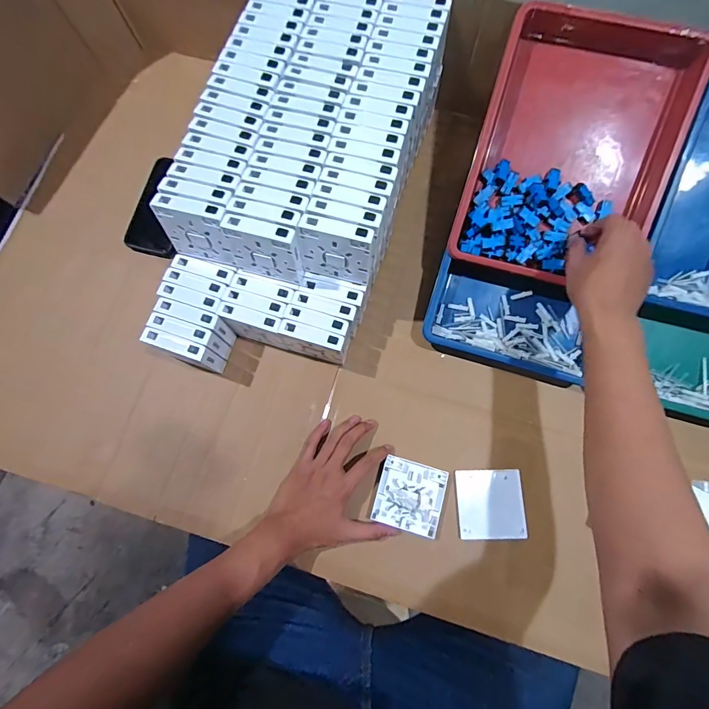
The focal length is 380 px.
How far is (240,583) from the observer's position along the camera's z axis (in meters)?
0.407

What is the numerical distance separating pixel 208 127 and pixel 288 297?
0.739 feet

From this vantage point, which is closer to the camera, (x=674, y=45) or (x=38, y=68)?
(x=674, y=45)

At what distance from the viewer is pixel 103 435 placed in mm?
536

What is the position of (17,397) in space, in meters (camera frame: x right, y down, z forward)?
(-0.495, 0.064, 0.561)

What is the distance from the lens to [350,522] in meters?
0.488

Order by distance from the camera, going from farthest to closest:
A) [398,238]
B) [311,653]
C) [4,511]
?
1. [4,511]
2. [398,238]
3. [311,653]

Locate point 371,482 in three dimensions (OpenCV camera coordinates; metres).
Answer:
(0.024, 0.174, 0.519)

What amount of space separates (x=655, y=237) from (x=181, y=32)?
0.873 m

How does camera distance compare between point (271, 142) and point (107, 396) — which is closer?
point (271, 142)

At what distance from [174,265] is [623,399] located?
55.5cm

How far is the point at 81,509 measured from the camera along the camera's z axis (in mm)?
1206

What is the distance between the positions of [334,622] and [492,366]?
39.9cm

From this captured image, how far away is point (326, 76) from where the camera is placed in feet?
1.569

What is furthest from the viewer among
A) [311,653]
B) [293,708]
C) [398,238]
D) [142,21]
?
[142,21]

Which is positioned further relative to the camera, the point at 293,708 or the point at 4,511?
the point at 4,511

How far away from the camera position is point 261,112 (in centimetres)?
46.9

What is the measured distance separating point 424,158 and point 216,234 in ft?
1.258

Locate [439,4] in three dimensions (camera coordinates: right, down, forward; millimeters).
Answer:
(110, -452, 493)

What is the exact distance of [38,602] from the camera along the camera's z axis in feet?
3.744

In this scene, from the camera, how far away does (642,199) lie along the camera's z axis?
494 mm

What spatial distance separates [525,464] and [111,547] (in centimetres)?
124.3

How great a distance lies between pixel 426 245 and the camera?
1.997 ft
